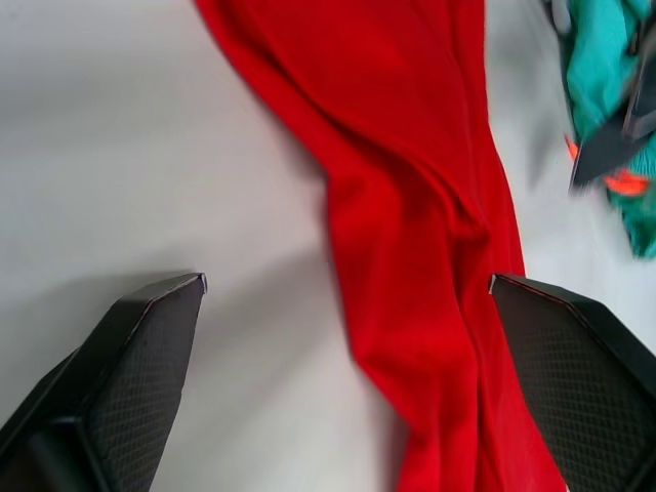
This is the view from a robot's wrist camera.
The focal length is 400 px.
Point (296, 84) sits 120 mm from the camera.
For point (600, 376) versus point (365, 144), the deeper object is point (365, 144).
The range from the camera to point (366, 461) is 135 mm.
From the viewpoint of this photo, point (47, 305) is 83 mm away.
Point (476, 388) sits 153 mm from the camera.
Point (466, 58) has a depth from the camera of 196 mm.
